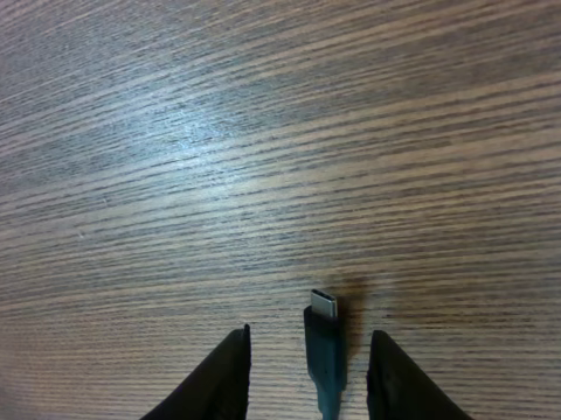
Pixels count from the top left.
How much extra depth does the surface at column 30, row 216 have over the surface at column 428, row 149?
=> roughly 5.8 cm
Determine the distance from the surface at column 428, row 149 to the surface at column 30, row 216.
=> roughly 14.9 cm
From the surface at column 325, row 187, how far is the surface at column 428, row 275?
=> roughly 3.8 cm
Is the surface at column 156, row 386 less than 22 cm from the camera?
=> yes
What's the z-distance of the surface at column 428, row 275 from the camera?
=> roughly 10.2 cm
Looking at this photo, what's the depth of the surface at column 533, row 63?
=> roughly 8.4 cm
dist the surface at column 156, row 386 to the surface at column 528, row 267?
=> roughly 13.4 cm
